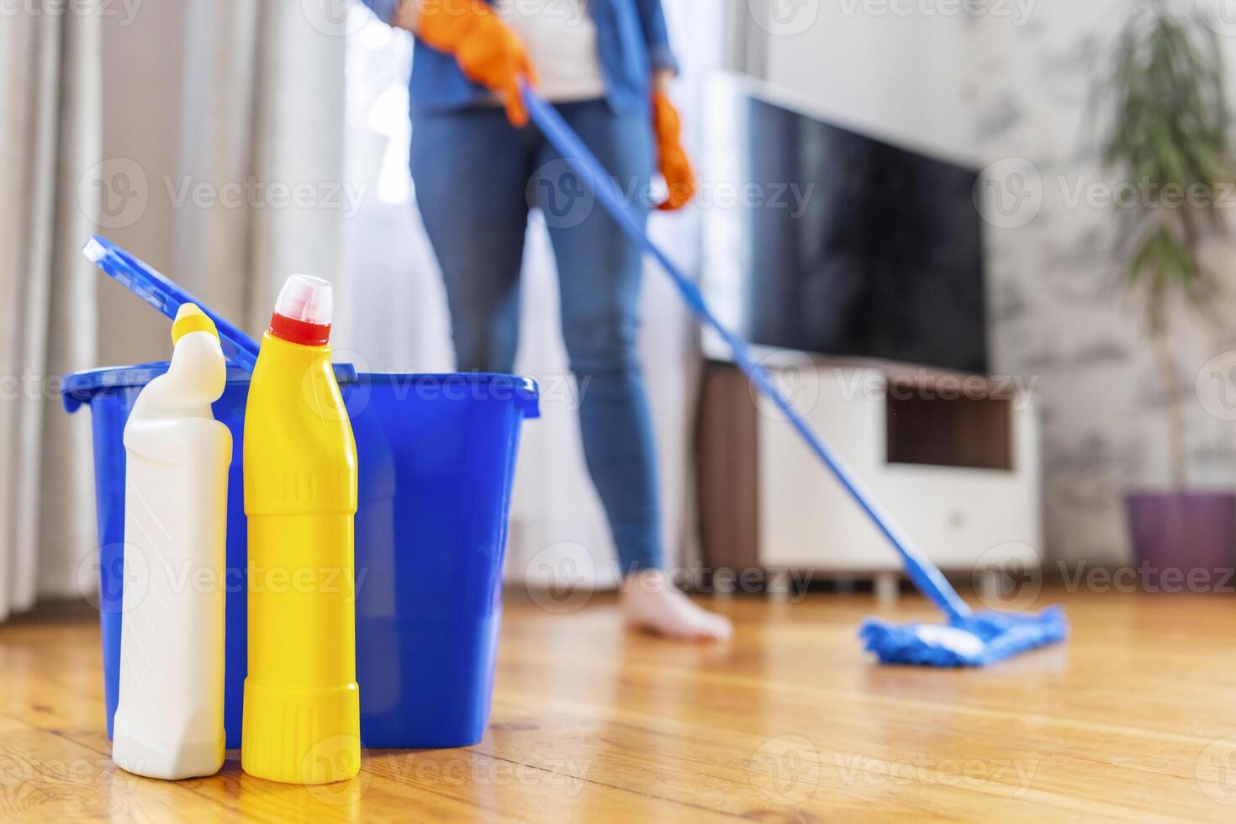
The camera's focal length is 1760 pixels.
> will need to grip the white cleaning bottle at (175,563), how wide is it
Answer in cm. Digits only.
5.6
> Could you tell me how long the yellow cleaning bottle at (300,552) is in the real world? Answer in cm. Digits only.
29.3
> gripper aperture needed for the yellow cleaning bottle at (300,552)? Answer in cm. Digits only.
6.0
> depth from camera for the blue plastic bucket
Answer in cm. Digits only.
109.5
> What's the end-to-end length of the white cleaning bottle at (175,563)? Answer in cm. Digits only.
27.4
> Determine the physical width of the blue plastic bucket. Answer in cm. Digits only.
29.2
